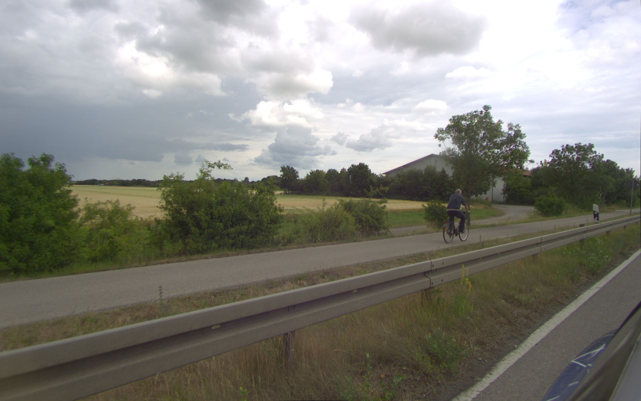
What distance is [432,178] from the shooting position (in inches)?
2326

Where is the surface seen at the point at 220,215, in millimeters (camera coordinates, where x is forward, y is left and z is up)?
(9751, 2805, -541)

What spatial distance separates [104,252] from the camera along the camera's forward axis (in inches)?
289

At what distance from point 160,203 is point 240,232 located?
235 cm

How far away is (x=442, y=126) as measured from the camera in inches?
771

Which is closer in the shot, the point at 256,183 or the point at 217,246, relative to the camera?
the point at 217,246

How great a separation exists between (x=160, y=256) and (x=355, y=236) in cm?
636

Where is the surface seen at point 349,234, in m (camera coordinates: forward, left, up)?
(12.39, -1.22, -1.34)

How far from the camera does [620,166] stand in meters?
58.0

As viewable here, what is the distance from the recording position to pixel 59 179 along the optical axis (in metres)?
7.27

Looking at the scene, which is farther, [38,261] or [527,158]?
[527,158]

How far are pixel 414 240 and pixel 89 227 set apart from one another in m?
9.40

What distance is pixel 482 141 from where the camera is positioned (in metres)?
19.1

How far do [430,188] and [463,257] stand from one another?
52677mm

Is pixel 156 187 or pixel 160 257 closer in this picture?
pixel 160 257

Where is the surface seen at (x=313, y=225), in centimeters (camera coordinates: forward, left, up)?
(1225, 9, -102)

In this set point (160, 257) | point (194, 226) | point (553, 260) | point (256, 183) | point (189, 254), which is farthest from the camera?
point (256, 183)

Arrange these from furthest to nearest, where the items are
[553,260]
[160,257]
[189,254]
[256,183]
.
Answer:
[256,183] → [189,254] → [160,257] → [553,260]

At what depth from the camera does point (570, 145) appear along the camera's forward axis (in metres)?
43.7

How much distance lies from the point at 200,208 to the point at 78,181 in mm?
2895

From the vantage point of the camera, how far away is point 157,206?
9222 mm

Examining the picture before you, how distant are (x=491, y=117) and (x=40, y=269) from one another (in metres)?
19.3

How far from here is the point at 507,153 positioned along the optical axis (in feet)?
62.8
